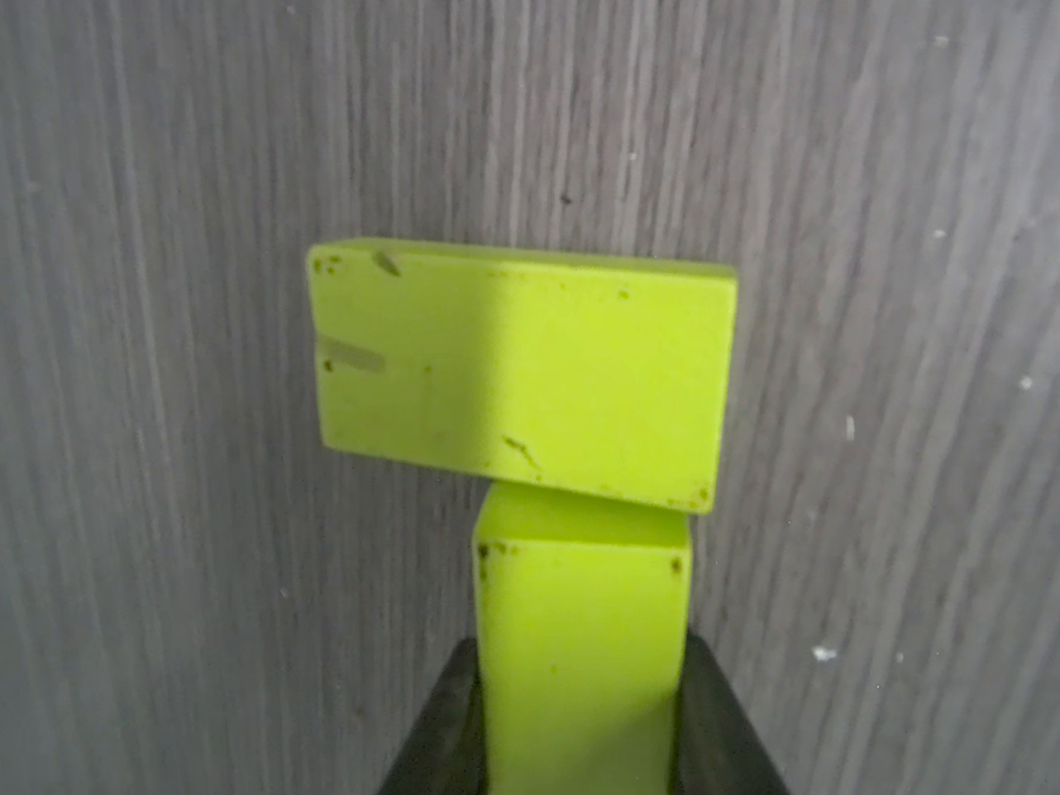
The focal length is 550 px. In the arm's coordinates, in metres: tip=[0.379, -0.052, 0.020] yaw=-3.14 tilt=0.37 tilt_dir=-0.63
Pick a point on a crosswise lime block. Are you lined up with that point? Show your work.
Crosswise lime block: pixel (525, 371)
Spot straight below the gripper: (572, 671)
Gap right in the picture ≈ -0.004 m
Gap up in the picture ≈ 0.052 m
Picture right, in the arm's axes = (cos(yaw), sin(yaw)) = (cos(-3.14), sin(-3.14)) = (-1.000, -0.002)
Picture up, in the arm's axes = (-sin(yaw), cos(yaw)) = (0.002, -1.000)
Move = gap right * picture right + gap up * picture up = -0.004 * (-1.000, -0.002) + 0.052 * (0.002, -1.000) = (0.004, -0.052) m
Goal = tip + move = (0.379, -0.052) + (0.004, -0.052) = (0.383, -0.104) m
Distance to move = sqrt(0.004^2 + (-0.052)^2) = 0.052 m
Lined up (within 0.02 m)? 0.052 >= 0.02, so no
